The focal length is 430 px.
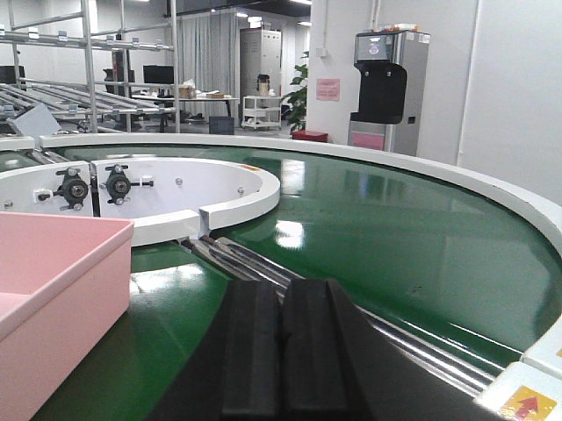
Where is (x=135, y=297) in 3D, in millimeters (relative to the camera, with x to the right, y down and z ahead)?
(-169, 120, 511)

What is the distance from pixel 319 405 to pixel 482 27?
323.7cm

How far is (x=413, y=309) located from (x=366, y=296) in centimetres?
5.6

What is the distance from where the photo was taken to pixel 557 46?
260.4 cm

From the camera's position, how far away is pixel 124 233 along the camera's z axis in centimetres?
46.2

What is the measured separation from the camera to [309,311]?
101mm

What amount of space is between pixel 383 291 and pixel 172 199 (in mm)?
732

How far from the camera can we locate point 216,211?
726mm

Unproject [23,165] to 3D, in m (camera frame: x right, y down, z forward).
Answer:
(-0.687, -0.081, 1.173)

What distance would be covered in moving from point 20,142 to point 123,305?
112.8cm

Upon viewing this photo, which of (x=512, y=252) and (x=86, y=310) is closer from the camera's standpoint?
(x=86, y=310)

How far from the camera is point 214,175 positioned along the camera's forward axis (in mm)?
1115

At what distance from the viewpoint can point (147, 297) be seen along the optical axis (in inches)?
20.08

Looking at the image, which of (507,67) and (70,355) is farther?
(507,67)

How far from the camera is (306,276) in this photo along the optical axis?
1.934ft

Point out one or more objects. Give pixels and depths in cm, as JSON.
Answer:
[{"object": "pink bin", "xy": [53, 290], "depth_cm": 34.0}]

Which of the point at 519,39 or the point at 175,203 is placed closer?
the point at 175,203

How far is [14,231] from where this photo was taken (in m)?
0.506
